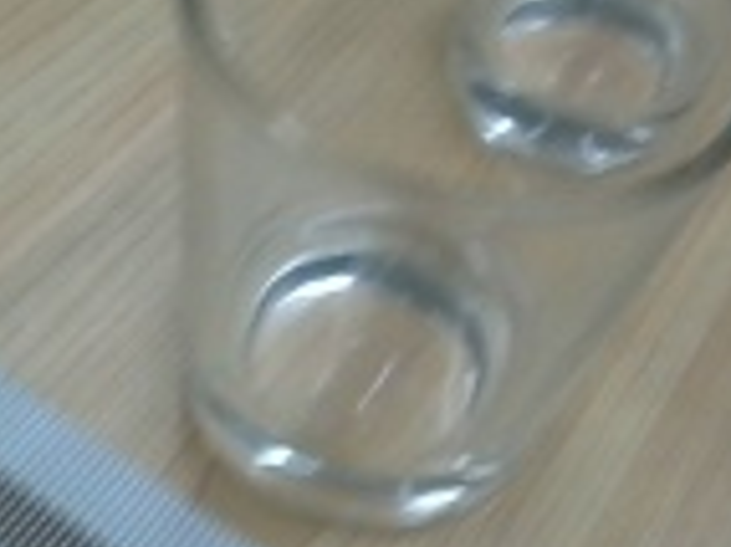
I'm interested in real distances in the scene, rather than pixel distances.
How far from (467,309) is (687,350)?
9.7 centimetres

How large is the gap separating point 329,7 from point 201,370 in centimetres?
6.2

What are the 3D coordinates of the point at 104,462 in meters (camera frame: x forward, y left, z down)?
(0.186, 0.045, 0.033)

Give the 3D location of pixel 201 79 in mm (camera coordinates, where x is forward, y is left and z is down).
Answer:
(135, 20, -24)

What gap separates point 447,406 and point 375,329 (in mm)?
21

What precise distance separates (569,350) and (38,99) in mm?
137

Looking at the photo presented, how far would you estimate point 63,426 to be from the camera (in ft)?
0.618

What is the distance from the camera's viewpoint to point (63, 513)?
17.8cm

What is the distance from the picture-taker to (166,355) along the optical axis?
203 millimetres

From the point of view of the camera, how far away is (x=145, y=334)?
0.204 metres

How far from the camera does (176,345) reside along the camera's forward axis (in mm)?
204

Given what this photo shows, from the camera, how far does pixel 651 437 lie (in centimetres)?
21.0

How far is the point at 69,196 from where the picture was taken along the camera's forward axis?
0.222 m

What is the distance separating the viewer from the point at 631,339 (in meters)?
0.223

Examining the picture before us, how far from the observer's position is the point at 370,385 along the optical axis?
15.5 centimetres

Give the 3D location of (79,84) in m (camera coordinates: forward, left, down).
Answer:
(0.243, 0.064, -0.042)
